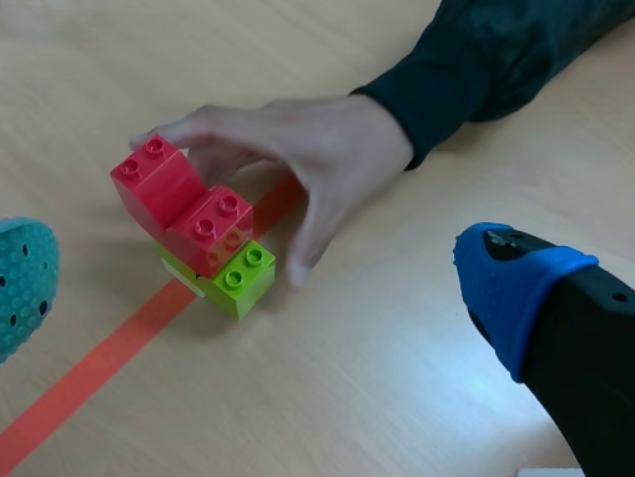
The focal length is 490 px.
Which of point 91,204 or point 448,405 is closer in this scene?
point 448,405

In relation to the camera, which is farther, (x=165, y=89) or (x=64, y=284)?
(x=165, y=89)

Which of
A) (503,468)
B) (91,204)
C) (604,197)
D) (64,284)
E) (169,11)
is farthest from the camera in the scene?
(169,11)

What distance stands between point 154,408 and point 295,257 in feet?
0.389

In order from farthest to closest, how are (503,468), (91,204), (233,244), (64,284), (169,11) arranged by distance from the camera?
(169,11) > (91,204) > (64,284) > (503,468) > (233,244)

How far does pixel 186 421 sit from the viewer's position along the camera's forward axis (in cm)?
27.7

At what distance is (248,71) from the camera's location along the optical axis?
393 mm

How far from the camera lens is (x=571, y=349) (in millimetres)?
81

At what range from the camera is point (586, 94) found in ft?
1.342

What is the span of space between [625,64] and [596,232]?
18.1cm

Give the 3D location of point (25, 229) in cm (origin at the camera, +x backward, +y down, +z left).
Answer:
(-9.5, -0.2, 5.8)

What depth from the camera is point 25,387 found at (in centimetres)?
27.7

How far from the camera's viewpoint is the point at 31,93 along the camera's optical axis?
1.210ft

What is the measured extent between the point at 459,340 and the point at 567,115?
0.712 ft

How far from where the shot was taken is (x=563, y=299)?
0.273ft

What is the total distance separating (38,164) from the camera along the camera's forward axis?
1.122 feet

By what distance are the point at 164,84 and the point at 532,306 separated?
360mm

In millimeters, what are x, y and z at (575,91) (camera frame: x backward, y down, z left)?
(-409, -123, -216)

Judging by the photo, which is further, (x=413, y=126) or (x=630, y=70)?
(x=630, y=70)

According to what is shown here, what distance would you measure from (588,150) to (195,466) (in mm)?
359

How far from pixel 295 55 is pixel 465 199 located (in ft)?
0.603

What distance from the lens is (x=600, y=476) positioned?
7.6cm

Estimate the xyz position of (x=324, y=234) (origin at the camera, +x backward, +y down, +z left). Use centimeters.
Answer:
(-28.7, -0.3, -0.4)
